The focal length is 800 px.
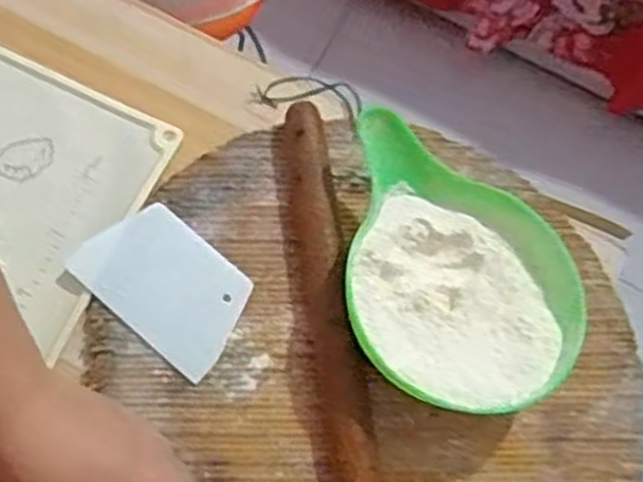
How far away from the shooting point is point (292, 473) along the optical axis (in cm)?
51.0

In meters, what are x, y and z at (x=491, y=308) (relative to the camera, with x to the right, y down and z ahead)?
(0.104, 0.044, 0.542)

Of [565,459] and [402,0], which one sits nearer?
[565,459]

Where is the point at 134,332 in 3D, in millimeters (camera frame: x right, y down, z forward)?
(-123, 60, 513)

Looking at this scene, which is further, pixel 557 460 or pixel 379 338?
pixel 557 460

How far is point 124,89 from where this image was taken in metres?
0.592

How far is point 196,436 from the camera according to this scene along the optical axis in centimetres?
50.4

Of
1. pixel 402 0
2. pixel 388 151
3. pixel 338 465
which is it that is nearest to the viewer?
pixel 338 465

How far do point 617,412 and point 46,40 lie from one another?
19.08 inches

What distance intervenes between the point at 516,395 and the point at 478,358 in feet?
0.102

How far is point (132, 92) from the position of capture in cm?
59.2

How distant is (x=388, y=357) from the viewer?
1.626 ft

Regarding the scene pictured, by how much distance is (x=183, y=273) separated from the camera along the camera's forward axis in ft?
1.760

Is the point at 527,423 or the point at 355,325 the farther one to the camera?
the point at 527,423

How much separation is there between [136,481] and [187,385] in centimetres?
15.6

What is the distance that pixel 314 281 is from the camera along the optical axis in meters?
0.543

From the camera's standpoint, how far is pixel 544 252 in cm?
55.4

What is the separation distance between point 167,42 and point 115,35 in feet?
0.134

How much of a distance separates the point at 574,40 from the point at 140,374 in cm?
92.8

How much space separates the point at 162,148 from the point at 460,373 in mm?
257

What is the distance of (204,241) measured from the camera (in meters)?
0.551

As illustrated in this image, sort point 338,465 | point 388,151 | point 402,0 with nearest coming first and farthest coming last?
1. point 338,465
2. point 388,151
3. point 402,0

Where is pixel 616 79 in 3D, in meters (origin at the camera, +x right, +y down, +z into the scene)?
(0.402, -0.224, 1.259)
